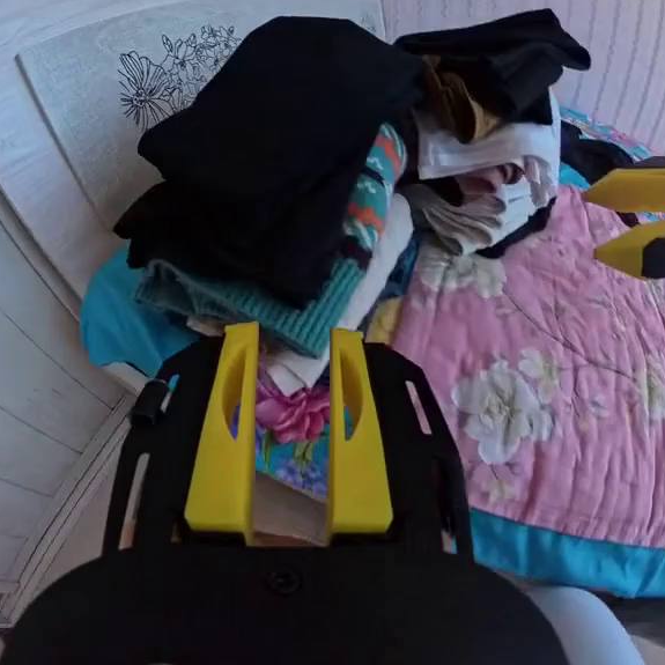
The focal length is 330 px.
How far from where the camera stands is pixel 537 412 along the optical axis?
40.6 centimetres

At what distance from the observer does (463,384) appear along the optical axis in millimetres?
439

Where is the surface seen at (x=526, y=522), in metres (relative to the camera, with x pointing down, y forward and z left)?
(0.242, 0.343, -0.256)

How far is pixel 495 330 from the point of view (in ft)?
1.58

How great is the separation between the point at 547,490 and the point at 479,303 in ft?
0.99

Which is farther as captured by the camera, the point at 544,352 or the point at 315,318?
the point at 544,352

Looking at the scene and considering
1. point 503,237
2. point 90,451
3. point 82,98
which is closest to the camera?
point 82,98

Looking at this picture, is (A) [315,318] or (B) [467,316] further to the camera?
(B) [467,316]

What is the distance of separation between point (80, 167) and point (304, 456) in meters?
0.60

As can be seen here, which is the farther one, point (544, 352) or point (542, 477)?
point (544, 352)

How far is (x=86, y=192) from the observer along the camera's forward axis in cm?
43.4

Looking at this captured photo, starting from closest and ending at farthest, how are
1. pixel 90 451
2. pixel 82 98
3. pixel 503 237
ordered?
pixel 82 98 < pixel 503 237 < pixel 90 451

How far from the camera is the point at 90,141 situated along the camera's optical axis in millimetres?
396

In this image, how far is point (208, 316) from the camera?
1.284 feet

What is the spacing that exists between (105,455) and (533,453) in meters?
1.44

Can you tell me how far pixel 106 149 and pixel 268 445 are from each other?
579 millimetres

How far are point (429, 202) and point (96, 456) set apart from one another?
144.9 centimetres

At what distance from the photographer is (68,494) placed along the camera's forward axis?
96.1 centimetres

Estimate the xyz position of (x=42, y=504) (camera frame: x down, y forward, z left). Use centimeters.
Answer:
(68.1, 82.7, 109.1)

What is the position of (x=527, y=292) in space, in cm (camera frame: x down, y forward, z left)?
(-6.9, 52.7, -34.9)

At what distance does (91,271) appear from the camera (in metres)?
0.52

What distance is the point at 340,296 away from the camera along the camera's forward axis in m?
0.36

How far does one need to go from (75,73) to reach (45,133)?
11.0 centimetres
